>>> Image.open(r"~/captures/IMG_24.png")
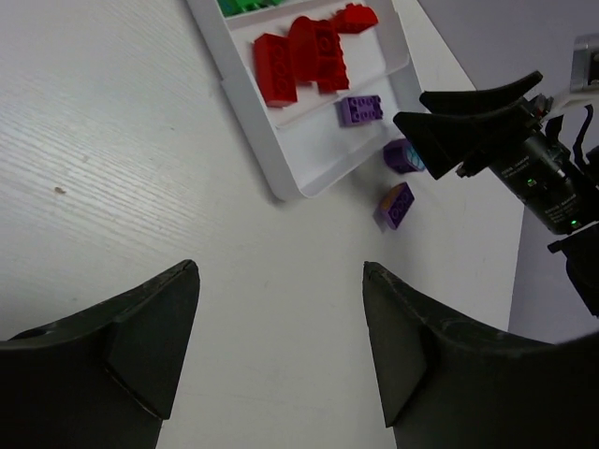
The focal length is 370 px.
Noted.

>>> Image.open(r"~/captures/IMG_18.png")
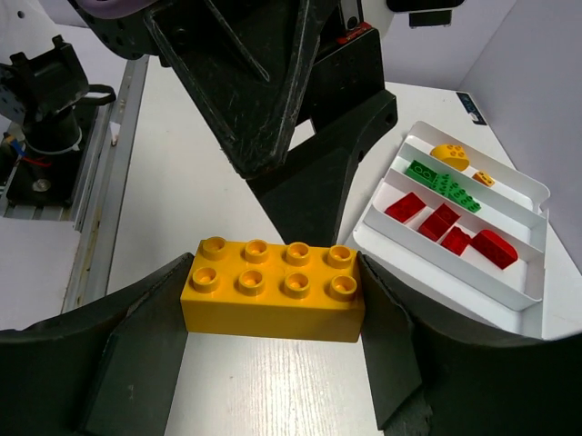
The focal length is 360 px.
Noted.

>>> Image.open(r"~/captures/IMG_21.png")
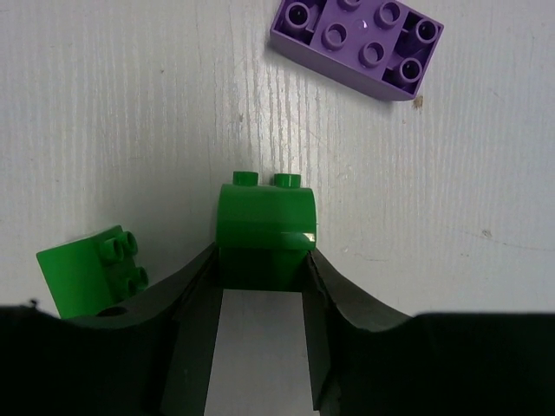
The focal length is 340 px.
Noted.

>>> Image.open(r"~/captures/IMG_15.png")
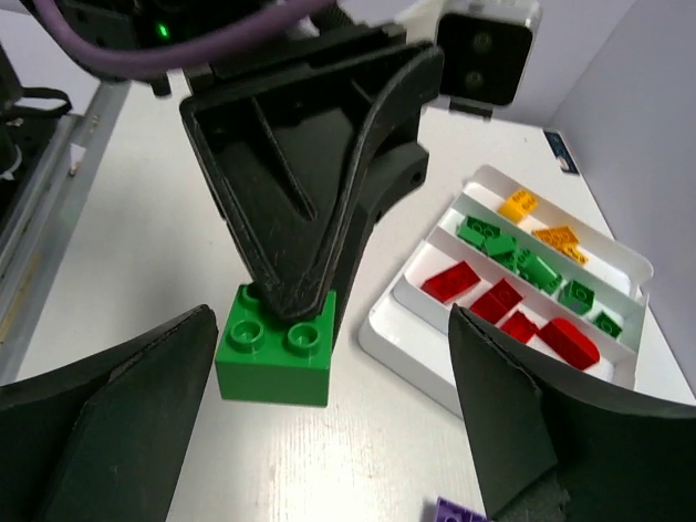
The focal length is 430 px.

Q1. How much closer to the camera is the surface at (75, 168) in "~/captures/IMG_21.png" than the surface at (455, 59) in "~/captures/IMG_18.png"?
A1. 25.8 inches

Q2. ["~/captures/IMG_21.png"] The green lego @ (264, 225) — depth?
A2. 4.1 inches

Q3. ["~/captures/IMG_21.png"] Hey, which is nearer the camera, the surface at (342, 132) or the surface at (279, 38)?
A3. the surface at (279, 38)

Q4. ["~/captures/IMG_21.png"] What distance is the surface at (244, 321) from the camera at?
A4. 6.2 inches

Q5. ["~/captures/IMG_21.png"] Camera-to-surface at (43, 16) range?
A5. 5.3 inches

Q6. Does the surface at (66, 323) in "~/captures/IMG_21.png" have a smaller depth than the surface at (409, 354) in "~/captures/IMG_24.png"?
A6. yes

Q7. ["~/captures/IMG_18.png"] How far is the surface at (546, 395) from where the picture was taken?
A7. 1.8 inches

